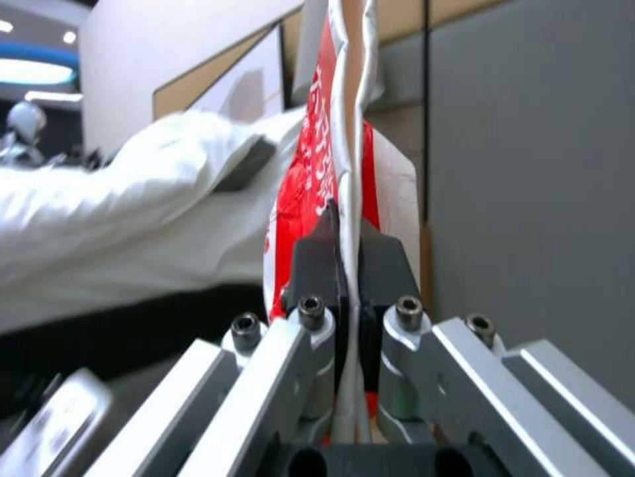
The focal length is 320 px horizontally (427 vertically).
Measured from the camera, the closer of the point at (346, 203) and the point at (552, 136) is the point at (346, 203).
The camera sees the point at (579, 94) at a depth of eighty-one centimetres.
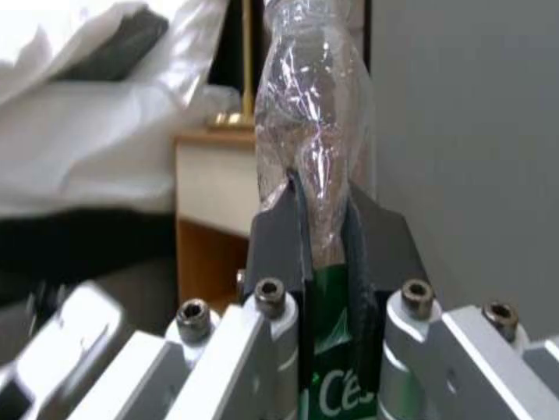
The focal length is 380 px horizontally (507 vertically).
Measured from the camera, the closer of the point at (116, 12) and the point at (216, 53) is the point at (116, 12).
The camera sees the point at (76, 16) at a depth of eighty-two centimetres.
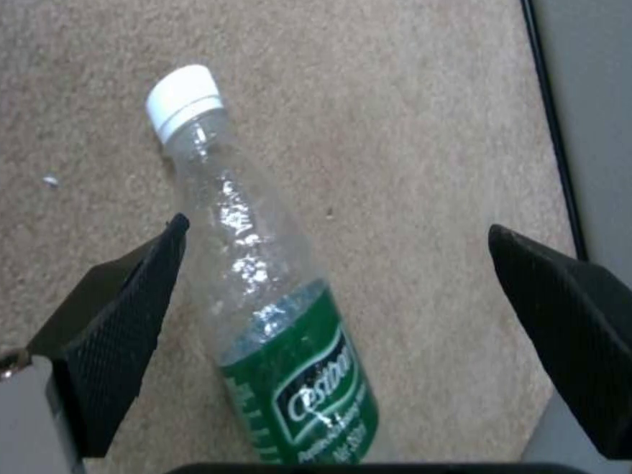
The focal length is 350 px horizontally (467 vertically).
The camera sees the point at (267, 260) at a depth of fourteen centimetres.
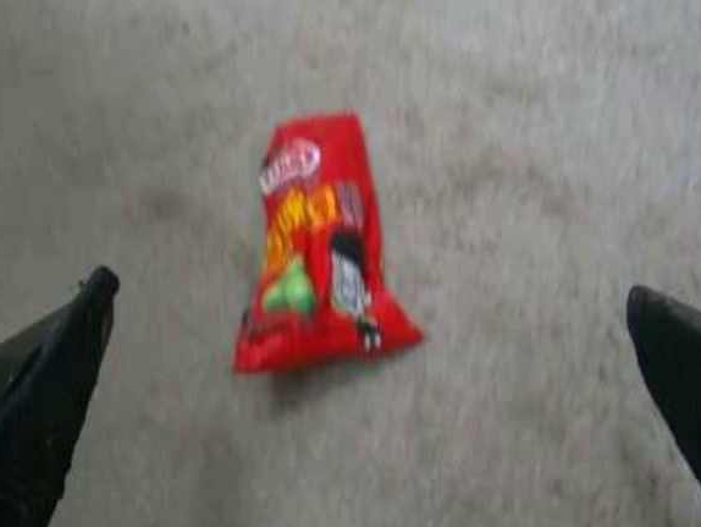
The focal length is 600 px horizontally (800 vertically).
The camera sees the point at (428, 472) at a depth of sixteen centimetres.
